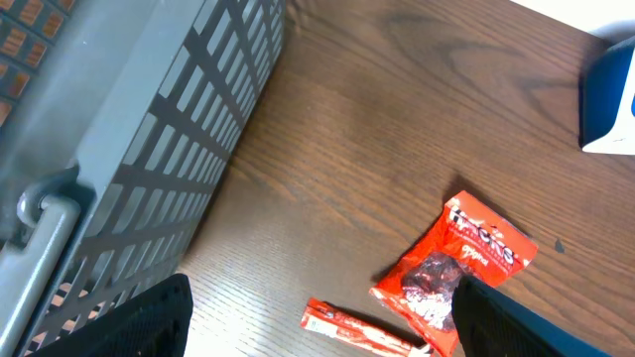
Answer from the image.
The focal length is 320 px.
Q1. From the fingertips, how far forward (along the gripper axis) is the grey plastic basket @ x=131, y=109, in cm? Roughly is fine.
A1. Looks like 5 cm.

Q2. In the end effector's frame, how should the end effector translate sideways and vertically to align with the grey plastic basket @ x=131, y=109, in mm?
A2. Go 70 mm left and 43 mm up.

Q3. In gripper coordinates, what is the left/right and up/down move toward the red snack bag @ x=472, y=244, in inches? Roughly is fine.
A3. It's 6 in right and 6 in down in the gripper's frame.

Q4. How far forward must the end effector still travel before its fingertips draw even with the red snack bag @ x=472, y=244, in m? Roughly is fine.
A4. 0.21 m in the pointing direction.

